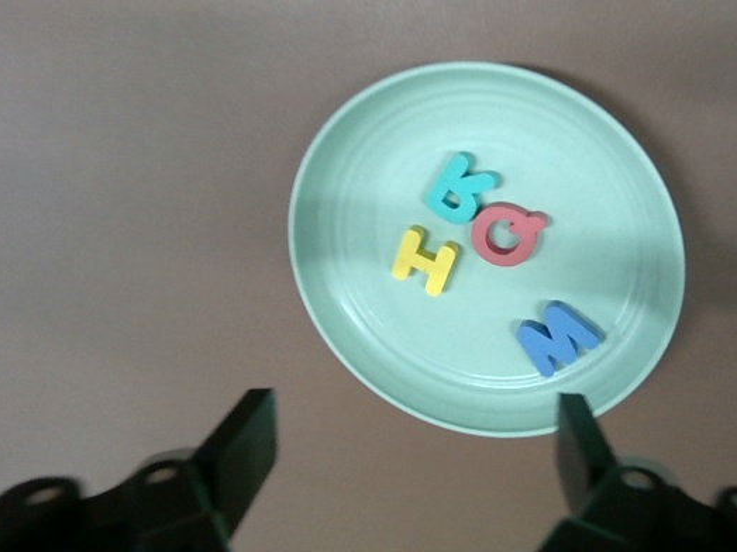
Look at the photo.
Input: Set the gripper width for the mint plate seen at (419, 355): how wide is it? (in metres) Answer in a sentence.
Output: The physical width of the mint plate seen at (419, 355) comes out to 0.197 m.
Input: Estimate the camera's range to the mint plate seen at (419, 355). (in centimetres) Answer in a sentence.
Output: In camera coordinates, the mint plate seen at (419, 355) has a depth of 31.7 cm.
